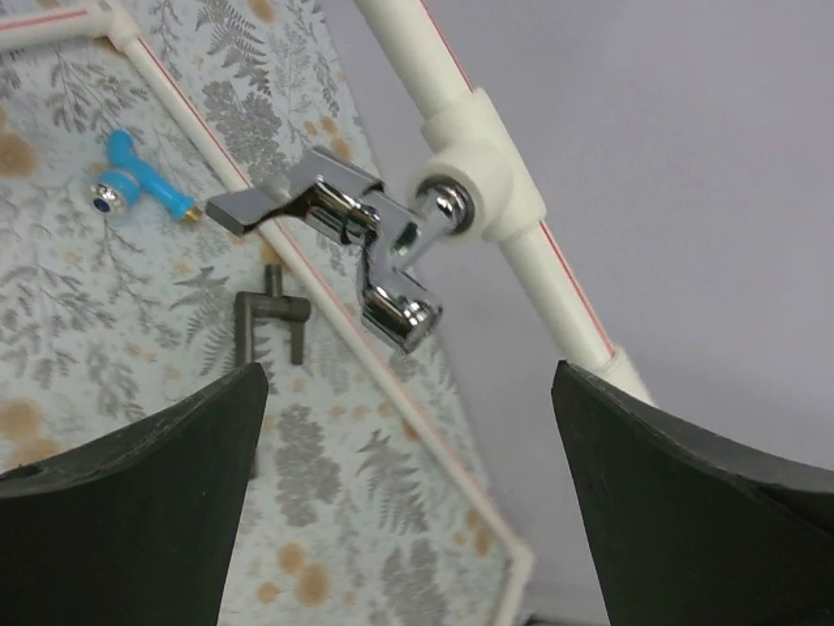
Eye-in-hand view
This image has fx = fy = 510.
1. Would you agree or disagree with calling it a mistake to say the dark grey faucet seen at (276,305) is right of the gripper from the camera's view? Return JSON.
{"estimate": "agree"}
2. If they were exactly equal in size, which would fill more of the frame: the shiny silver faucet seen at (372,240) or the dark grey faucet seen at (276,305)? Return JSON.
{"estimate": "the shiny silver faucet"}
3. When painting this scene from back to front, would the shiny silver faucet seen at (372,240) be painted after the dark grey faucet seen at (276,305)? Return JSON.
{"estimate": "yes"}
